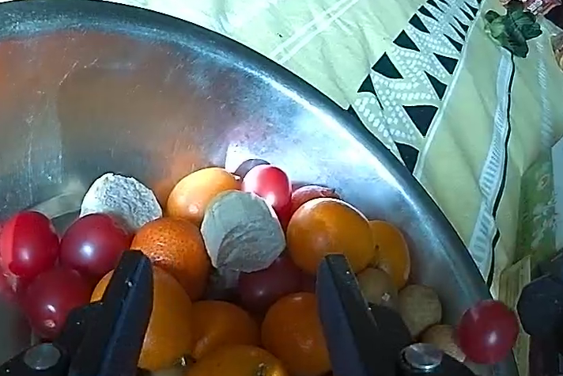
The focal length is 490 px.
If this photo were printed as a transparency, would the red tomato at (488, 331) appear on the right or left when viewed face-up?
Right
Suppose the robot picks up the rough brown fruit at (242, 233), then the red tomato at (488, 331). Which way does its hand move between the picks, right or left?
Right
